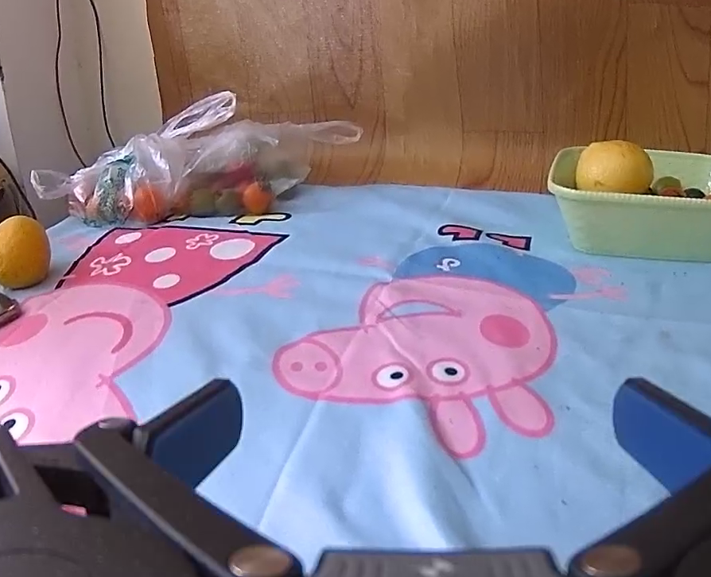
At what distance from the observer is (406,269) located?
1.419 ft

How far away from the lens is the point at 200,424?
0.399ft

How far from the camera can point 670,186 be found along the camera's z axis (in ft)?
1.570

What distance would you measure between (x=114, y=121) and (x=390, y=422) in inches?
27.45

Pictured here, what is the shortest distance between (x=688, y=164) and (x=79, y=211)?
629mm

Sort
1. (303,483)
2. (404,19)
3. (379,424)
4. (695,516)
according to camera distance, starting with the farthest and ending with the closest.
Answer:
(404,19) → (379,424) → (303,483) → (695,516)

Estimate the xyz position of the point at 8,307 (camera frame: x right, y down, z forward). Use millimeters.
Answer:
(-284, 20, 424)

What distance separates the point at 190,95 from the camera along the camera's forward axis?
733mm

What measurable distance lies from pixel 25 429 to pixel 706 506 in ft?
1.126

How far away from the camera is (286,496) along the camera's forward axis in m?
0.253

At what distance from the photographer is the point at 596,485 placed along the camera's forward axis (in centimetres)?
23.0

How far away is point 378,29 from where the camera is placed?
1.962ft

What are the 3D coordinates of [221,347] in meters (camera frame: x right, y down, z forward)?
(-0.083, 0.037, 0.360)

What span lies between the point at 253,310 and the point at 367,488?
7.17 inches

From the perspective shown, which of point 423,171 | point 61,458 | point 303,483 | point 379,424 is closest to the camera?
point 61,458

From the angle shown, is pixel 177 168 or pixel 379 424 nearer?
pixel 379 424

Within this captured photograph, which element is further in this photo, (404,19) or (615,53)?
(404,19)

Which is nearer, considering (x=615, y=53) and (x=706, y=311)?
(x=706, y=311)

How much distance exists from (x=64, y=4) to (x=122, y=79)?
0.485 feet

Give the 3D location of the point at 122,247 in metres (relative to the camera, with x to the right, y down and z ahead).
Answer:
(-0.220, -0.035, 0.527)

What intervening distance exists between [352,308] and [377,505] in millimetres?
167

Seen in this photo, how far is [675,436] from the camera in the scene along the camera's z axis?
10.6cm

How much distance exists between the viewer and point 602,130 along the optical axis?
56.6 cm
